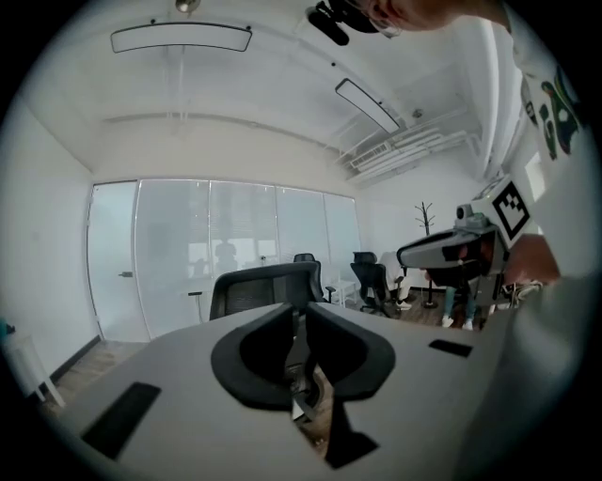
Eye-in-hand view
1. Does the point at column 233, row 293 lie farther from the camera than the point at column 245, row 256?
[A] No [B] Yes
A
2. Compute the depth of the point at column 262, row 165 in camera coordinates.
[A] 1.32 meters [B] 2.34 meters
B
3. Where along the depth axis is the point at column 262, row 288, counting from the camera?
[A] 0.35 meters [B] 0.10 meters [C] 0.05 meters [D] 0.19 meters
A
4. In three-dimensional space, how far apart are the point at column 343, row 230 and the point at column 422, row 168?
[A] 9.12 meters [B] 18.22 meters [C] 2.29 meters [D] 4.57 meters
C
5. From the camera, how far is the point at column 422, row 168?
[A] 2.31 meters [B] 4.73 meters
A
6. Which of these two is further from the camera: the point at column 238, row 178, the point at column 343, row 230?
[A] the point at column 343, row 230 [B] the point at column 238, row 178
A
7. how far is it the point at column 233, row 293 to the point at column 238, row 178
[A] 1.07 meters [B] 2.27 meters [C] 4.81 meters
B
